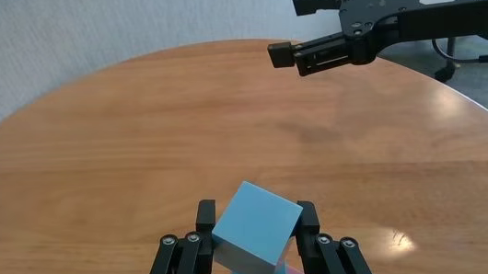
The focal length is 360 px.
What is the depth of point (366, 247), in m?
0.26
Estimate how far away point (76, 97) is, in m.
0.45
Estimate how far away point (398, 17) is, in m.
0.24
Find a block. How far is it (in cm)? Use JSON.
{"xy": [252, 231], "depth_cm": 15.4}
